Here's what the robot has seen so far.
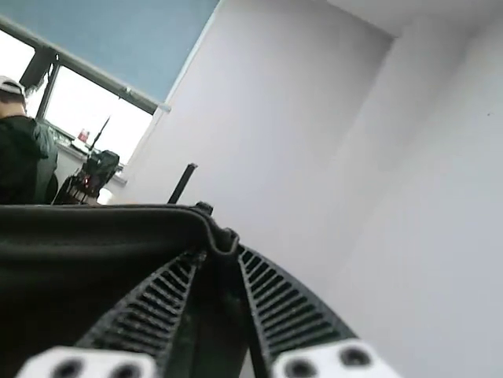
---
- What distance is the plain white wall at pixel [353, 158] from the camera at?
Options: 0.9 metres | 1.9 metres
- 1.9 metres
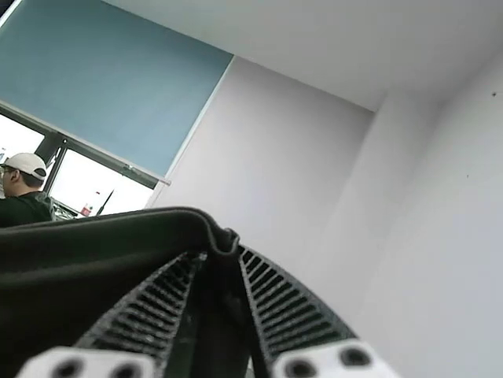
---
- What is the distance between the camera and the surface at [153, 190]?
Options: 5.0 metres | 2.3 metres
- 2.3 metres
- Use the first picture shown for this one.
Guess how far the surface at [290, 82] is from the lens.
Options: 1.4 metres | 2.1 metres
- 2.1 metres
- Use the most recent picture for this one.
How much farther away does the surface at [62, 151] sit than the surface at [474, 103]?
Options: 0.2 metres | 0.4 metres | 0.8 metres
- 0.8 metres
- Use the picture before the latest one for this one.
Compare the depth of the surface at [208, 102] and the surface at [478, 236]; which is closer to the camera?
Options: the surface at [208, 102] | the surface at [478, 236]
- the surface at [478, 236]
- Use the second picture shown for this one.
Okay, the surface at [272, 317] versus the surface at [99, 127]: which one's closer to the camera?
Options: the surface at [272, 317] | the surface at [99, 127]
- the surface at [272, 317]
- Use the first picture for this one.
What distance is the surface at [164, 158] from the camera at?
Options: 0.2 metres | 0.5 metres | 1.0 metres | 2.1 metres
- 2.1 metres
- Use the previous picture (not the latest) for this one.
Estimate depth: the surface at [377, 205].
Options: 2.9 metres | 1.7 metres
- 1.7 metres
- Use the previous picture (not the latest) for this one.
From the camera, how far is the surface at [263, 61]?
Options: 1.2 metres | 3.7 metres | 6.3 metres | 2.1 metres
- 2.1 metres
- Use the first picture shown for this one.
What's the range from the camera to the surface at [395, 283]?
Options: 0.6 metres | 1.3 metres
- 1.3 metres
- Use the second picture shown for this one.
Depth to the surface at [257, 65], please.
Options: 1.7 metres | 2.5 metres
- 2.5 metres
